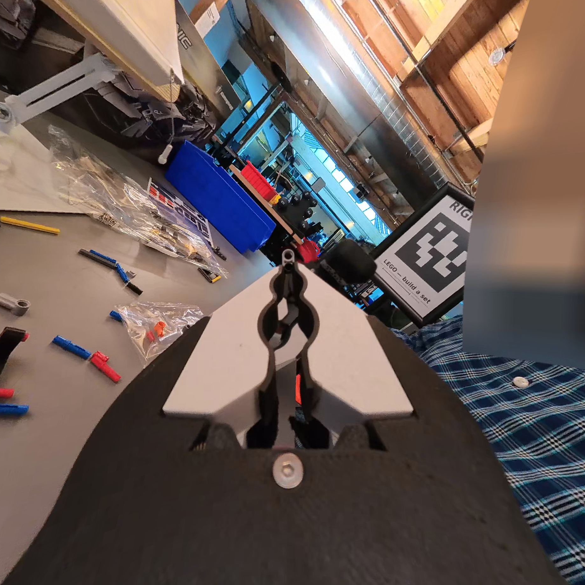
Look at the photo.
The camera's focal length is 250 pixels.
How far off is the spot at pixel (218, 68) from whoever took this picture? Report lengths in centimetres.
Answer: It's about 53.7 cm away.
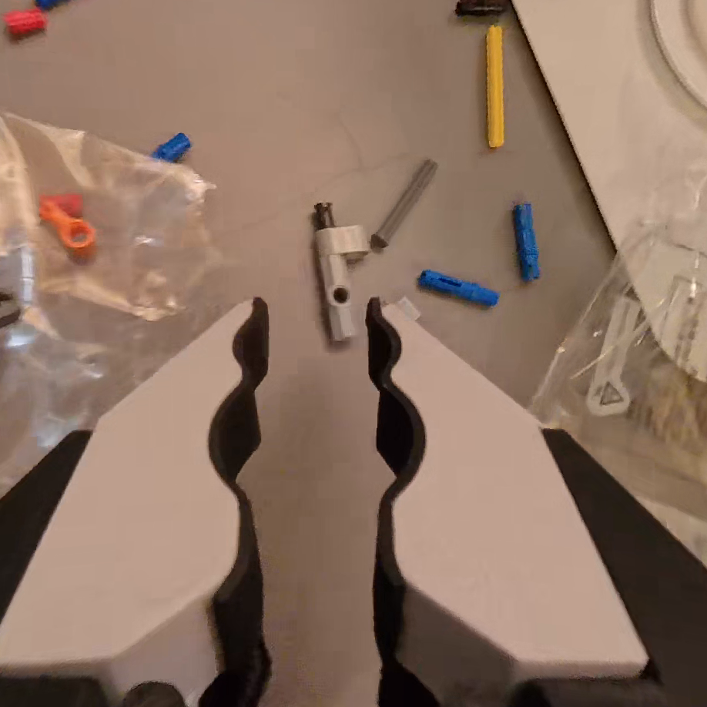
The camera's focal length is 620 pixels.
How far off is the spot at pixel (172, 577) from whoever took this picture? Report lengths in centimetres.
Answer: It's about 6.9 cm away.
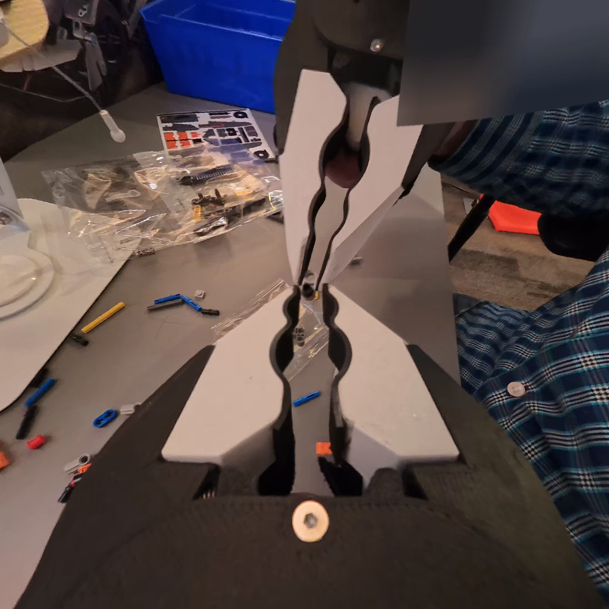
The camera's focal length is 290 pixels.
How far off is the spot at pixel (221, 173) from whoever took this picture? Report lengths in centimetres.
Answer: It's about 40.3 cm away.
